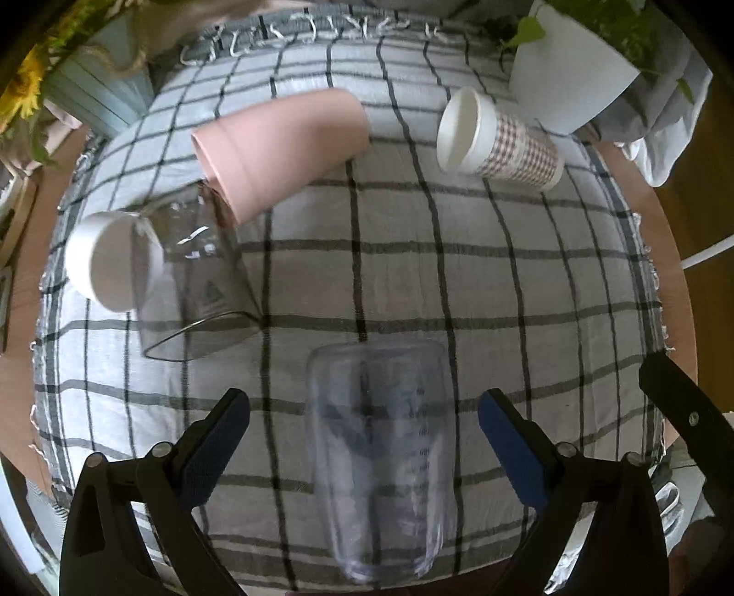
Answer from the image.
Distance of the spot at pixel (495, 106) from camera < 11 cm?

no

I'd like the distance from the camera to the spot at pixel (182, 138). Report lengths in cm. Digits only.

19.9

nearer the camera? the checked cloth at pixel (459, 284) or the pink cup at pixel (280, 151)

pink cup

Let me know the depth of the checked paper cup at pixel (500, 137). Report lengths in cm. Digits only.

14.6

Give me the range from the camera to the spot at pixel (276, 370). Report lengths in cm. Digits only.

16.3

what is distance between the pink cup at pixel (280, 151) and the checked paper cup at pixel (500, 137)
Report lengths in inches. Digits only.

5.6

